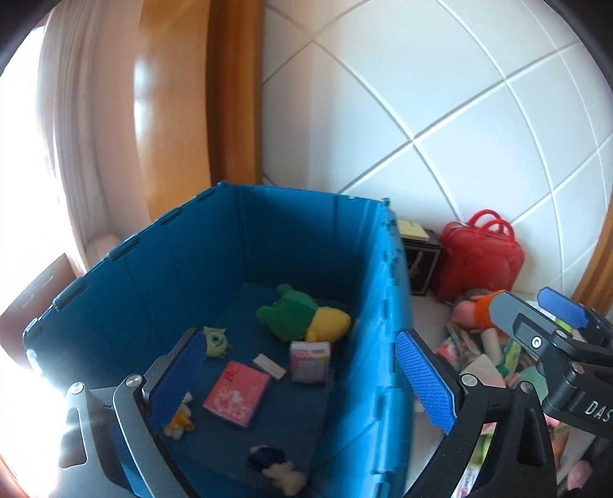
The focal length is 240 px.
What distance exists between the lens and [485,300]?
0.440 m

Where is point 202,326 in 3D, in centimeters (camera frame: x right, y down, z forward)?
(-23.1, 15.1, 50.0)

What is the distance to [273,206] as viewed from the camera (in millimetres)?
551

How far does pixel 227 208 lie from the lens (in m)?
0.549

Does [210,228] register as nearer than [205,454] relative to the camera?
No

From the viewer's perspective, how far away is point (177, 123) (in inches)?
20.07

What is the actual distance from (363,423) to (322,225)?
0.441 metres

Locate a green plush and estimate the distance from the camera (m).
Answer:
(291, 312), 0.488 m

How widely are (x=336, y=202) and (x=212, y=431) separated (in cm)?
53.5

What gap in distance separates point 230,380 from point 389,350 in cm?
33.0

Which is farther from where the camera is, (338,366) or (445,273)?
(445,273)

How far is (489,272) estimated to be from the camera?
510 mm

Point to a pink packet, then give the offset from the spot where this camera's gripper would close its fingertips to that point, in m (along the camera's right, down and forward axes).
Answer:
[236,393], offset (-0.117, 0.201, 0.235)

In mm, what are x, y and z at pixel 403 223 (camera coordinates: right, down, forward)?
(293, -110, 637)

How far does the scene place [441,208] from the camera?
626mm

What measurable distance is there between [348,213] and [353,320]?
23.1 centimetres

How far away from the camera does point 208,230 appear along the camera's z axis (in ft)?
1.610

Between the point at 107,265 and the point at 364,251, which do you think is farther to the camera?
the point at 364,251

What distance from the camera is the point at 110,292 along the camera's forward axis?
26.1cm
